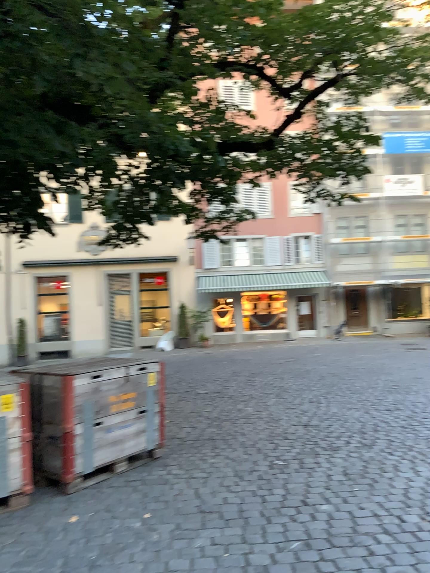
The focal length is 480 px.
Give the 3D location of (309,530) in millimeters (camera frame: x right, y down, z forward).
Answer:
(605, 1595, 3049)

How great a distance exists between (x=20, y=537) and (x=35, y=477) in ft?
3.27

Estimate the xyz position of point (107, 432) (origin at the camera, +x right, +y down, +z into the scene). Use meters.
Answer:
(-0.93, 1.32, 4.17)

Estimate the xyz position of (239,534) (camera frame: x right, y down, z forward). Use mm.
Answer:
(161, 1605, 3014)

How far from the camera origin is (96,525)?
3.19 metres

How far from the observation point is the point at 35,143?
428cm

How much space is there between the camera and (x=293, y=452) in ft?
15.0

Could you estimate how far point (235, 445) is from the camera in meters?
4.82

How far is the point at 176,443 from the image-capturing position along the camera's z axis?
4.94 m

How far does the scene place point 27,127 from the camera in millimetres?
4000

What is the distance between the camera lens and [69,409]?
3.93 m

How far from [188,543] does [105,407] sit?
1.55 meters

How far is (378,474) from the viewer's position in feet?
13.0

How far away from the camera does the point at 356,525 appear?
310 centimetres
